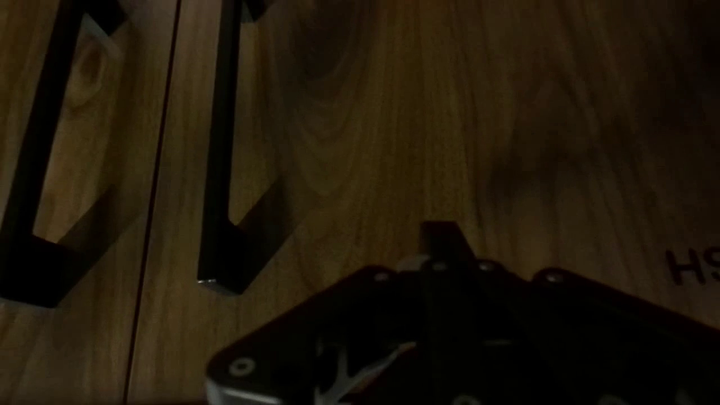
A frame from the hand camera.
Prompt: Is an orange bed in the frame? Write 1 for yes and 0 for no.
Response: 0

Prompt: distance from camera to the surface at 665,179?
Response: 22cm

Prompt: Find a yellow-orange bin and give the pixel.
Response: not in view

Prompt: The surface at 211,94 is how far from the camera?
Response: 26cm

Prompt: I'd like the distance from the camera to the door near 382,139.
Response: 24cm

